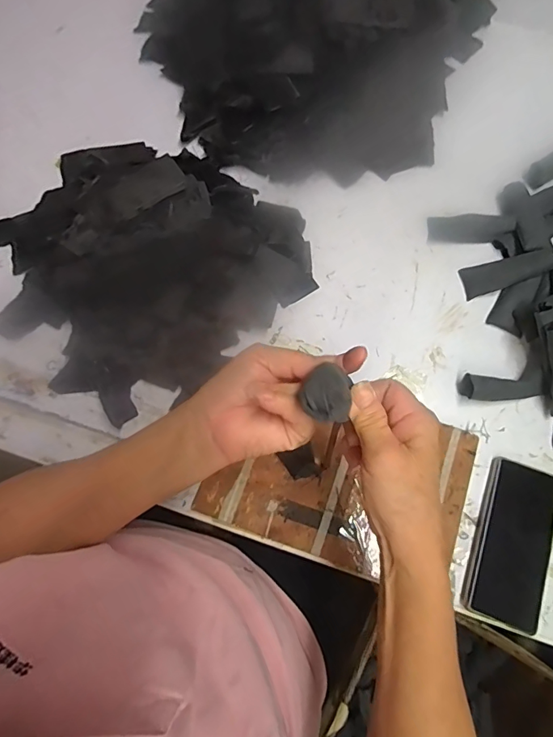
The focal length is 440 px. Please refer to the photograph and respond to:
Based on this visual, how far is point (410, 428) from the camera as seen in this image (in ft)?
0.870

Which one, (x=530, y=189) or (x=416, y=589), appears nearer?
(x=416, y=589)

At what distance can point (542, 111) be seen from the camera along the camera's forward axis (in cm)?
61.1

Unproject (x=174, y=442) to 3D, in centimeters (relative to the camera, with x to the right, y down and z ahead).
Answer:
(-6.4, 4.8, 29.1)

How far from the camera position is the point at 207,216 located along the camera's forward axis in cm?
51.5

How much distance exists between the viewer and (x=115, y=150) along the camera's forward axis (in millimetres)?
635

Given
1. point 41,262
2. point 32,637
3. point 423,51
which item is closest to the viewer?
point 32,637

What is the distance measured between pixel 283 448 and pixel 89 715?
163mm

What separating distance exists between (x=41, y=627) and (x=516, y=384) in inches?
18.47

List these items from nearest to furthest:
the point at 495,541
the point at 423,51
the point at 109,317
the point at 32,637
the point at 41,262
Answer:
the point at 32,637 < the point at 495,541 < the point at 109,317 < the point at 41,262 < the point at 423,51

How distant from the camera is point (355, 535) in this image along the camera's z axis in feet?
1.489

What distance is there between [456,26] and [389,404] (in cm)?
68.7

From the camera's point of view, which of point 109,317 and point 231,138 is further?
point 231,138

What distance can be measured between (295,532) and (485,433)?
24.1 centimetres

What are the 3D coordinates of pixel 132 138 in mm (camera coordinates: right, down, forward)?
(-200, -325, 639)

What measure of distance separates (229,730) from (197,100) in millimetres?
678

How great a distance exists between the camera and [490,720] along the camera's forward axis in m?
0.773

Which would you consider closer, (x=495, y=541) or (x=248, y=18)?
(x=495, y=541)

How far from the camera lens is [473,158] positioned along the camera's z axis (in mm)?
595

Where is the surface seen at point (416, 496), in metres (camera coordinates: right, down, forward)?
(0.083, 0.075, 0.250)

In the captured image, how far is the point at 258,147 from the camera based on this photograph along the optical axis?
0.593 m

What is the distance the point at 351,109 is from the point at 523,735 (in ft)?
3.371

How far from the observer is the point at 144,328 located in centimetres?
49.3
